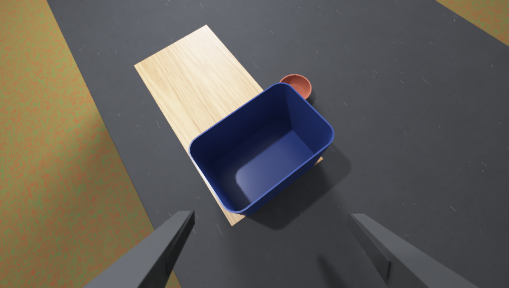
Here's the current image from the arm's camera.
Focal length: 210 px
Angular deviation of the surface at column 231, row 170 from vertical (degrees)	90
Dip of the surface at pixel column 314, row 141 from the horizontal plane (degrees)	90
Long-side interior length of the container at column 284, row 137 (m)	0.179
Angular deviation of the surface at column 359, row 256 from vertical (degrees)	90
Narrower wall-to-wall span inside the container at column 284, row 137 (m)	0.120
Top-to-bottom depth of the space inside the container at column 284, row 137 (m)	0.122
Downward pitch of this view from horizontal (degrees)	69
